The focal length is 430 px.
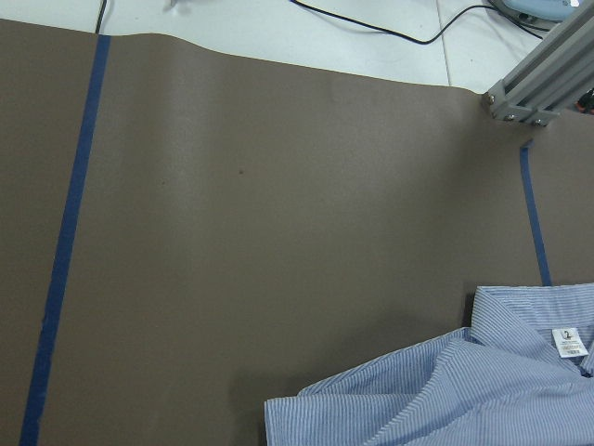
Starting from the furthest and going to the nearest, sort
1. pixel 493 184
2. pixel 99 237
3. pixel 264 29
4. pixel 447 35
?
pixel 447 35 > pixel 264 29 > pixel 493 184 > pixel 99 237

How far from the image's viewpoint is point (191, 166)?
1.123ft

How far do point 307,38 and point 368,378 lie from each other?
42.7 centimetres

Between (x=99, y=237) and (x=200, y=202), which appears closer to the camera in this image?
(x=99, y=237)

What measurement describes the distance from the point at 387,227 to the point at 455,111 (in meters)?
0.15

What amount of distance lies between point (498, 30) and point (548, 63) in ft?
1.10

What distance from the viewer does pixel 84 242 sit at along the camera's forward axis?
30.4 cm

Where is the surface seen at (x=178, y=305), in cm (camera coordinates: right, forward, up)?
(-8.4, 30.4, -5.6)

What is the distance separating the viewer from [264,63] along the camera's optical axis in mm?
392

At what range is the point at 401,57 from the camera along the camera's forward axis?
58.2 centimetres

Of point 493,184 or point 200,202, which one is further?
point 493,184

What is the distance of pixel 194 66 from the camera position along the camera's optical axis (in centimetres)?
37.4

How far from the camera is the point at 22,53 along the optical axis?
1.118 ft

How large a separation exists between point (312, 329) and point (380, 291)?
0.06 meters

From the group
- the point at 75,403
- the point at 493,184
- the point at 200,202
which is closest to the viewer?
the point at 75,403

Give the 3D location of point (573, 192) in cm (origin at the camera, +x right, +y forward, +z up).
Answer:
(27.4, 42.8, 3.3)

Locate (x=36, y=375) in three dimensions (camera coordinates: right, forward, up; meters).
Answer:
(-0.164, 0.270, -0.094)

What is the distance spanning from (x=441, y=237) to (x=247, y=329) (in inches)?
7.27

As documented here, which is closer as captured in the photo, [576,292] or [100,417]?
[100,417]

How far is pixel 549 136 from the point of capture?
44.6cm

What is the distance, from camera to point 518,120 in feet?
1.43

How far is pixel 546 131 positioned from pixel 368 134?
0.20 metres

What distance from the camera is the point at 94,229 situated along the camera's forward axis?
0.31 metres
